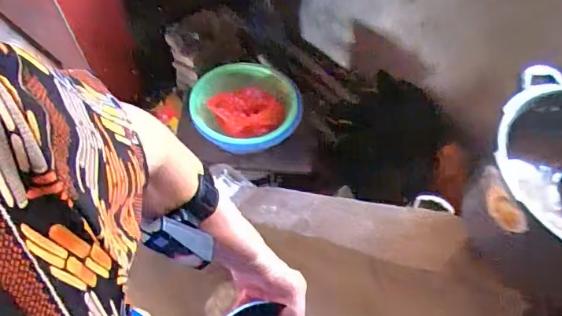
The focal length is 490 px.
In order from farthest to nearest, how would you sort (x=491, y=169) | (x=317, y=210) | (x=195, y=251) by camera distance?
(x=317, y=210)
(x=491, y=169)
(x=195, y=251)

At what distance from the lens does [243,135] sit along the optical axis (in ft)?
4.325

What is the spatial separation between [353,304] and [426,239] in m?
0.236

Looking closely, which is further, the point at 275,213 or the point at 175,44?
the point at 175,44

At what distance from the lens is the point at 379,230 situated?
2.707 ft

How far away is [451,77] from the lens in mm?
1646

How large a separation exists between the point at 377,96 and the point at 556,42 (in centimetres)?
60.6

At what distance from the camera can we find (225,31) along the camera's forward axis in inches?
73.36

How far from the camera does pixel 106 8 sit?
1.603 m

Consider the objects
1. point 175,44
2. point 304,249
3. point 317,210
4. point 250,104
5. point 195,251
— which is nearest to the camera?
point 195,251

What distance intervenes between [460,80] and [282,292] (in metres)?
1.252

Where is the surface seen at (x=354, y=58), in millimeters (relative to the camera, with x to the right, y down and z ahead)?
(274, -370, 1820)

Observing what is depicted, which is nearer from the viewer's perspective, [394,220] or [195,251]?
[195,251]

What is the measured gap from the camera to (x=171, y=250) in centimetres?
47.3

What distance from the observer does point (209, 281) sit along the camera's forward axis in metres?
1.386

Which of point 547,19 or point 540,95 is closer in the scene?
point 540,95

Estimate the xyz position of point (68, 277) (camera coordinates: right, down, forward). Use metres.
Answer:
(-0.109, 0.061, 0.249)

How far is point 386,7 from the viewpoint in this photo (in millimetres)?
1675

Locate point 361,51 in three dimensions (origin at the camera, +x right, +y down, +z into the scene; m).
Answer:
(0.296, -0.392, 1.798)

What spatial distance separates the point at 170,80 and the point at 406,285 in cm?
120.9

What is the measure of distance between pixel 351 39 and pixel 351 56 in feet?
0.207

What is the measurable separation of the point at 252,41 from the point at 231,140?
2.652ft

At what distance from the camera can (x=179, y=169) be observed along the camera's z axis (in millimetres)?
483
